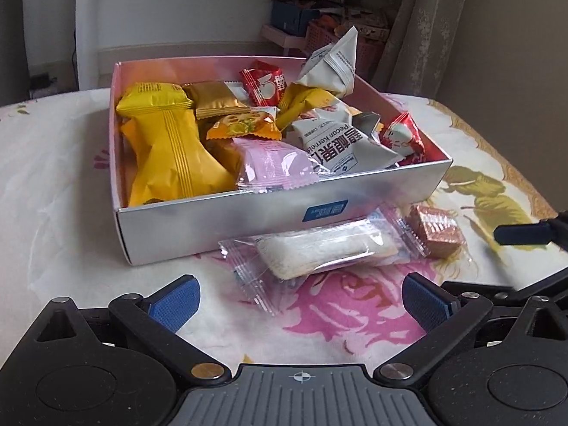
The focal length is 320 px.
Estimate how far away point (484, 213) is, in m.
0.295
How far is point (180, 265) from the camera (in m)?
0.178
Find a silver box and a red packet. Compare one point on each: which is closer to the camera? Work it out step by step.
Silver box: pixel (186, 227), depth: about 16.3 cm
Red packet: pixel (263, 82), depth: about 27.9 cm
Comparison: 16.3 < 27.9
Closer to the camera: silver box
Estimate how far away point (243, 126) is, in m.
0.216
